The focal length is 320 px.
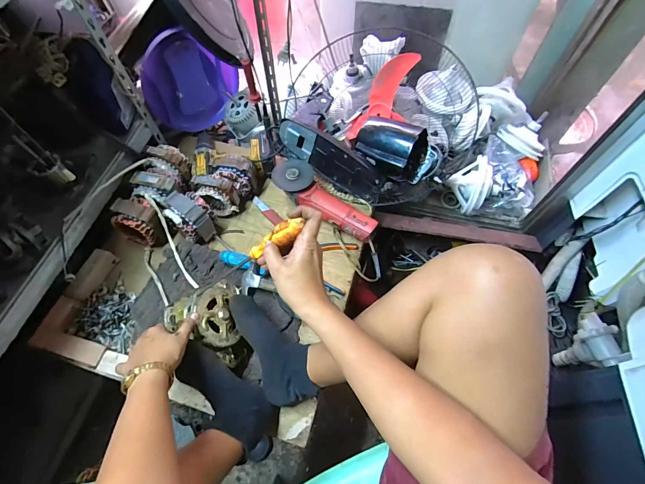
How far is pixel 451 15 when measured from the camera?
102.7 centimetres

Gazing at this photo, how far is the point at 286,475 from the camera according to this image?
0.83m

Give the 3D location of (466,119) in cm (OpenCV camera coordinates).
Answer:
(40.7, -34.6, 91.5)

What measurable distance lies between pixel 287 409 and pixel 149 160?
64.4 centimetres

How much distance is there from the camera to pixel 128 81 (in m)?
0.79

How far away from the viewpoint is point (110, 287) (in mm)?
737

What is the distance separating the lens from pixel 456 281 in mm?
347

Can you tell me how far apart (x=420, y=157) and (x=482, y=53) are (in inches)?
18.08

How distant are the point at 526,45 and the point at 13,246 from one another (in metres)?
2.27

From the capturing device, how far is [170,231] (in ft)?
2.49

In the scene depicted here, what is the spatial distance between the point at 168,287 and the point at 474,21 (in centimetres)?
111.7

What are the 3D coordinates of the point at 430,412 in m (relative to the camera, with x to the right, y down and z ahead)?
(0.103, 0.162, 0.309)

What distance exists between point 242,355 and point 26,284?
0.46 metres

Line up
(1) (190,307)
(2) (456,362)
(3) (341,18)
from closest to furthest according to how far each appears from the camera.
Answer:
(2) (456,362) < (1) (190,307) < (3) (341,18)

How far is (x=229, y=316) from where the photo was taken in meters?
0.59

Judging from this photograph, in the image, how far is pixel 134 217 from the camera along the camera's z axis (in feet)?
2.35

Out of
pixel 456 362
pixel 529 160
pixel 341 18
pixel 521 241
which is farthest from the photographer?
pixel 341 18

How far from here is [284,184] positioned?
77.3 centimetres

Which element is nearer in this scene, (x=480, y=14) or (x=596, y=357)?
(x=596, y=357)

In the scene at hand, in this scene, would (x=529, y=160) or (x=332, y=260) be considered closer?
(x=332, y=260)

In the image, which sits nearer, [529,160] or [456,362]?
[456,362]

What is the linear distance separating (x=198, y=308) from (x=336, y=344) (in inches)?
11.96

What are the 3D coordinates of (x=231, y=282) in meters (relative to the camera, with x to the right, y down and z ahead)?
(-0.197, 0.088, 0.701)
